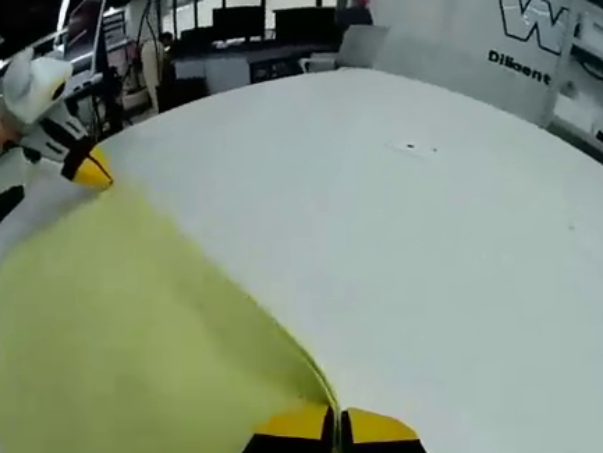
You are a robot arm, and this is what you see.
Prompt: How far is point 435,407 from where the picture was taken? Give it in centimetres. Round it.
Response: It's 11 centimetres away.

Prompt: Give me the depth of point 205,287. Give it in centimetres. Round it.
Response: I'd estimate 16 centimetres.

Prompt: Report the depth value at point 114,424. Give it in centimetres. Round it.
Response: Estimated at 10 centimetres.

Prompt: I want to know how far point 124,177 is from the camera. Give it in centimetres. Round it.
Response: 32 centimetres or so.

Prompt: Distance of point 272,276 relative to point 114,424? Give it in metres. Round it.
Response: approx 0.13 metres

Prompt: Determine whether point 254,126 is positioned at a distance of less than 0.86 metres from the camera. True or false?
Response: True.

